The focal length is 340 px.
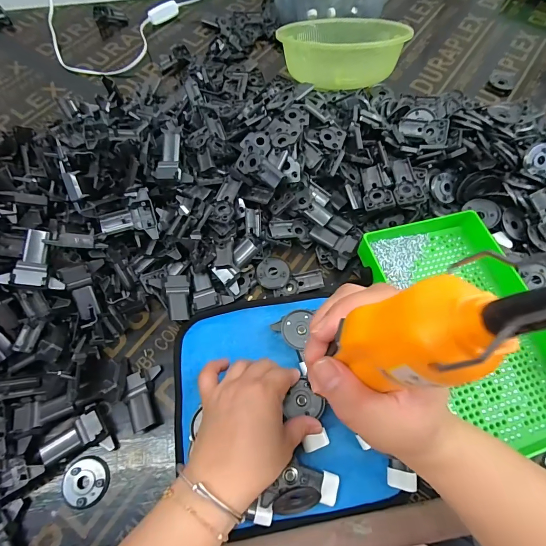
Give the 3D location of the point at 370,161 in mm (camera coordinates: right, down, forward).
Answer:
(120, -138, 424)

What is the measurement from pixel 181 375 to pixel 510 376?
0.34 m

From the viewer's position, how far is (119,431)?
13.77 inches

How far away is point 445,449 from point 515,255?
0.31m

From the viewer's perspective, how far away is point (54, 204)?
389 mm

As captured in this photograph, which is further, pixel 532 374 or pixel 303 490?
pixel 532 374

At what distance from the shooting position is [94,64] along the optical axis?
59.7 cm

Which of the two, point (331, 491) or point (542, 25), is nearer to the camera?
point (331, 491)

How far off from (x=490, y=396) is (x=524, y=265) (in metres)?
0.17

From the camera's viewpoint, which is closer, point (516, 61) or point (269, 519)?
point (269, 519)

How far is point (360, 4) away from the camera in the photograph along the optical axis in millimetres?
618

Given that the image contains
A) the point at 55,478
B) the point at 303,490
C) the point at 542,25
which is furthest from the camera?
the point at 542,25

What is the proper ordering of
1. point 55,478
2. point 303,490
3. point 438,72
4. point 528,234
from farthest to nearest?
1. point 438,72
2. point 528,234
3. point 55,478
4. point 303,490

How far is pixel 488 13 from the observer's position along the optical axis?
0.66 metres

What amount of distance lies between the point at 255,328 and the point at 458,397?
0.701 feet

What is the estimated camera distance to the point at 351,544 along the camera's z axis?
298 mm

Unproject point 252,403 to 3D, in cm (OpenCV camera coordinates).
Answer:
(-1.6, 10.0, 26.5)

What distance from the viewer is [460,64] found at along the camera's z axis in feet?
1.93

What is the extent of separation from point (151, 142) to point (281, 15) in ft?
1.32

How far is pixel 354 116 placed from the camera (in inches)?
16.69

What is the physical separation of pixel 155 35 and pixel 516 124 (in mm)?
621

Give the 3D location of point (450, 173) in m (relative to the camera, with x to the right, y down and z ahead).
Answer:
(0.228, -0.127, 0.442)

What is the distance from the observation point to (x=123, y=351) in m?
0.38
